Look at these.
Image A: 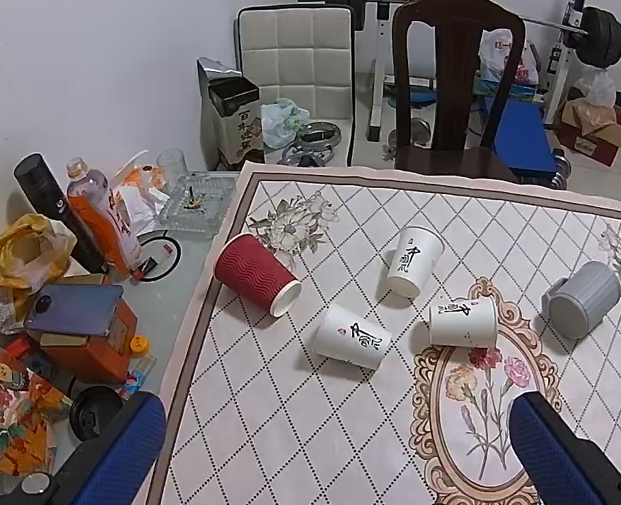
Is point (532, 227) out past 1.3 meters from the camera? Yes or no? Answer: no
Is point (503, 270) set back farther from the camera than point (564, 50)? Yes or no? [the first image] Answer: no
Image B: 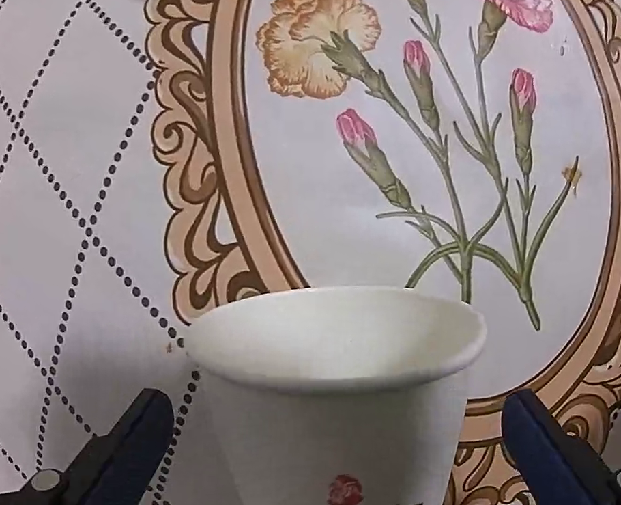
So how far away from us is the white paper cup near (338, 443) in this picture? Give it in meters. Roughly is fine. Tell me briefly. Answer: Maybe 0.07 meters.
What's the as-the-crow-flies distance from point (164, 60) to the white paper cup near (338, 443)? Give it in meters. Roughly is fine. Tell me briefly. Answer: Straight line: 0.14 meters.
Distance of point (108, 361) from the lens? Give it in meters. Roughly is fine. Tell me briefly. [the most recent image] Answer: 0.14 meters or so.
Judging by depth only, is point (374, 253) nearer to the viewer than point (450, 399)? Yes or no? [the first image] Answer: no
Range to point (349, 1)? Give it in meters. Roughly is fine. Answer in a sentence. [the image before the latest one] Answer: I'd say 1.68 meters.
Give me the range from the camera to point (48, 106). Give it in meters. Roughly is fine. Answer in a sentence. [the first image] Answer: I'd estimate 0.58 meters.
